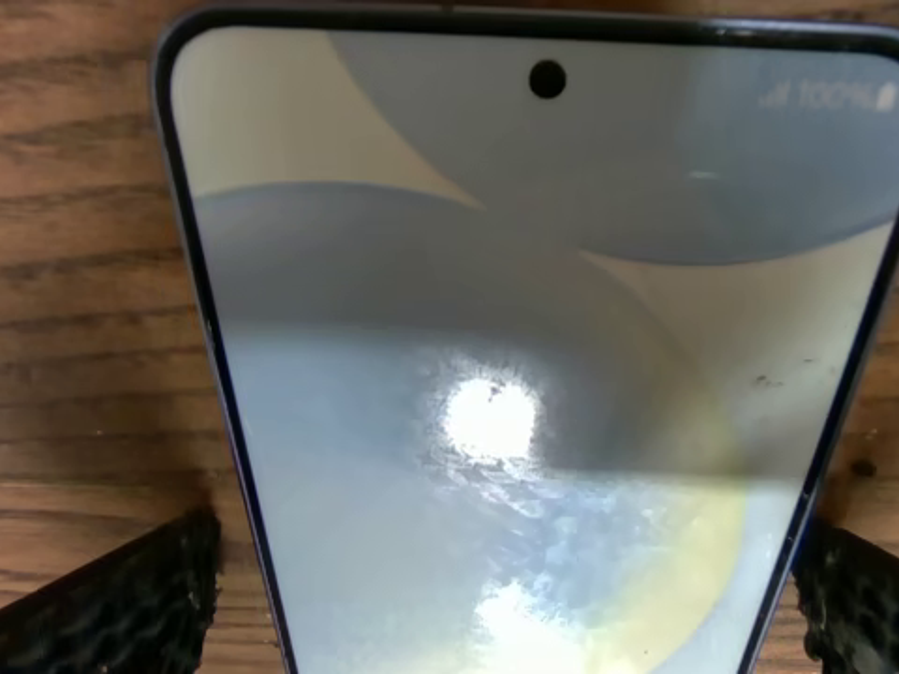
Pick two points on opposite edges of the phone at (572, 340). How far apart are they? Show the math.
Actual size ≈ 7.6 cm
Edge pixels: (208, 340), (869, 340)
Apparent size = 869 − 208 = 661 px
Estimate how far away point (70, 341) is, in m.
0.078
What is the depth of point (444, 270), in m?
0.065
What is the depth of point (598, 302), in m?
0.067
